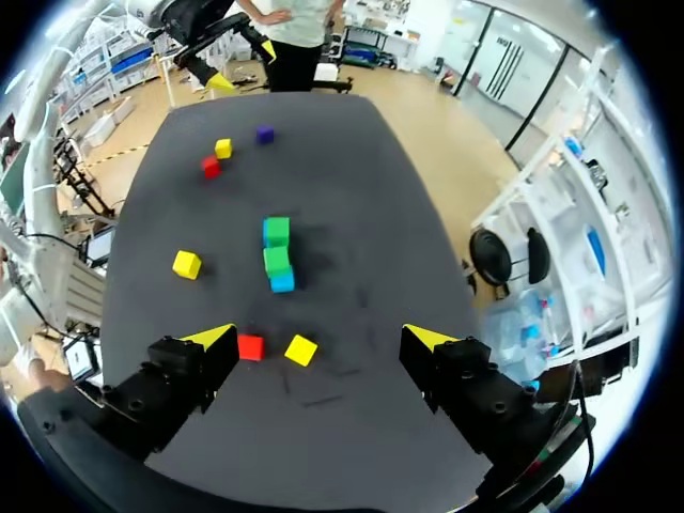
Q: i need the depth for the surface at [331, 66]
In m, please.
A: About 1.801 meters from the camera.
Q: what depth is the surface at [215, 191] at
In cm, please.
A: Around 38.4 centimeters.
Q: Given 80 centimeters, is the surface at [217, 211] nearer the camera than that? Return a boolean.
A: True
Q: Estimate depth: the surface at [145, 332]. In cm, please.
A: Roughly 25.1 centimeters.
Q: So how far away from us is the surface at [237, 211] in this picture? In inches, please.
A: Close to 14.6 inches.
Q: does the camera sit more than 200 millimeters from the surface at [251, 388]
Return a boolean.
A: True
